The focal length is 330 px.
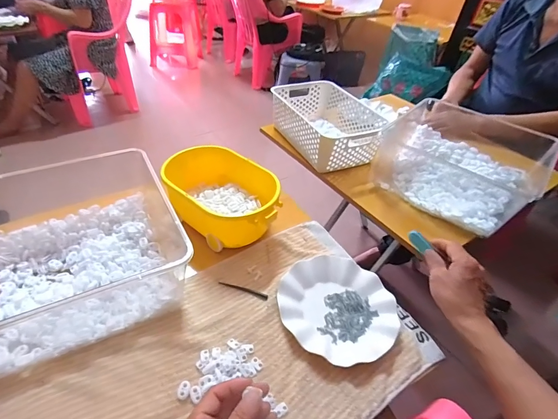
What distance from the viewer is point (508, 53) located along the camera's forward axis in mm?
1174

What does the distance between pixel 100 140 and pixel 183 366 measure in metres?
1.944

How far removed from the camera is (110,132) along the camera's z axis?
6.578ft

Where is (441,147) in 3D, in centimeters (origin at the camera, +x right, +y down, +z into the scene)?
(41.3, -16.0, 89.1)

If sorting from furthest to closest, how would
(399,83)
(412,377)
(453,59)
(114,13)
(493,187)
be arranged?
1. (114,13)
2. (453,59)
3. (399,83)
4. (493,187)
5. (412,377)

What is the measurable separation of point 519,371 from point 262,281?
0.358 metres

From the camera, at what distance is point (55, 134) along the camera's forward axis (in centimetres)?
194.8

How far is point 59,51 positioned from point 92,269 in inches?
66.36

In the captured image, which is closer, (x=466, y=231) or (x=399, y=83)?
(x=466, y=231)

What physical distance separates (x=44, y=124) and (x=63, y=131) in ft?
0.369

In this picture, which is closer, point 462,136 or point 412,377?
point 412,377

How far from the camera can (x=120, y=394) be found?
405 mm

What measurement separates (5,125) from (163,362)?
2.053 metres

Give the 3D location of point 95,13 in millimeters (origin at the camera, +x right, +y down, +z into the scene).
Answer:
(-974, -1038, 1638)

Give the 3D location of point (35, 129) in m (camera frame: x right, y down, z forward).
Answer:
(-1.508, -0.493, 1.876)

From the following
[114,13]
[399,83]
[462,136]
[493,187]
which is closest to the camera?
[493,187]

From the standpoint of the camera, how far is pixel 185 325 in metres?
0.483

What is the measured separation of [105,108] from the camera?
7.700 ft

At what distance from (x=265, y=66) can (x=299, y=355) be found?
2361mm

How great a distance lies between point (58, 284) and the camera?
1.631ft

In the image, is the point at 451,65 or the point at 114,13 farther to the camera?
the point at 114,13

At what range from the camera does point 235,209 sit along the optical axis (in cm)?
64.4

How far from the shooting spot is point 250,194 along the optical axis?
68.6 centimetres
